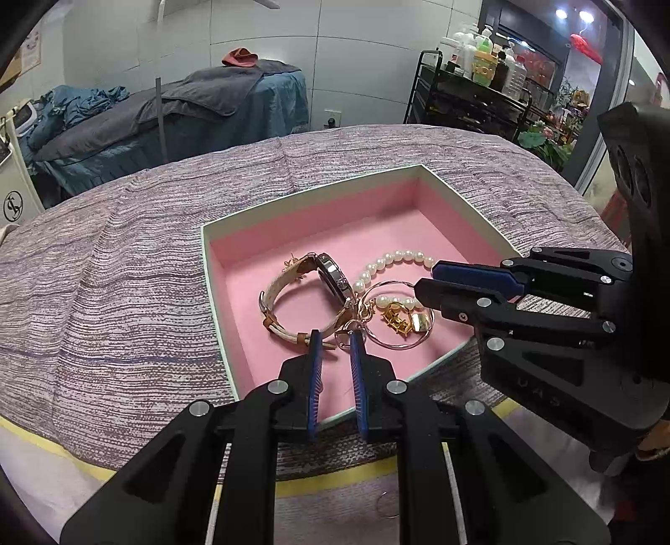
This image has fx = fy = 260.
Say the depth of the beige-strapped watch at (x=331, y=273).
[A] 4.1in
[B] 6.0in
B
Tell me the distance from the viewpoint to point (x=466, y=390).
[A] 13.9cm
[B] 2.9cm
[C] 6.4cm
A
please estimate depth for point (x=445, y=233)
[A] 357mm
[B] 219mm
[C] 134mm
B
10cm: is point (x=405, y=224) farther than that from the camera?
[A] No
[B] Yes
B
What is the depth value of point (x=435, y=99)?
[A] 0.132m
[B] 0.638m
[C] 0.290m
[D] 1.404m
B
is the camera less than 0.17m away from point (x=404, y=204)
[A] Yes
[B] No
B
